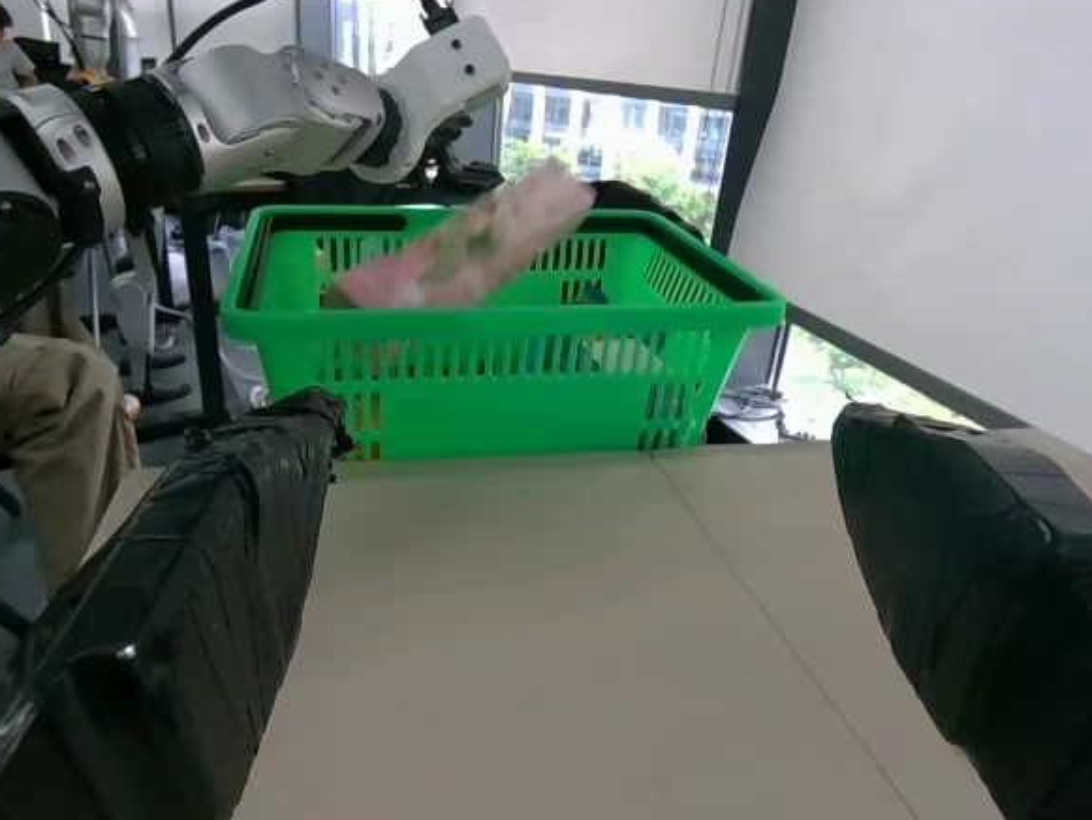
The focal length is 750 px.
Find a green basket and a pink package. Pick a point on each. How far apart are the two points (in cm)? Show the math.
Green basket: at (497, 360), depth: about 53.0 cm
Pink package: at (461, 243), depth: about 54.4 cm
Gap across the image: about 8.9 cm
Depth gap = 54.4 - 53.0 = 1.4 cm
Total distance = sqrt(gap across the image^2 + depth gap^2) = sqrt(8.9^2 + 1.4^2) = 9.0 cm
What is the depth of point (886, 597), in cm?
8.7
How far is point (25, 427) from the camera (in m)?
1.025
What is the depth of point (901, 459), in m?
0.084
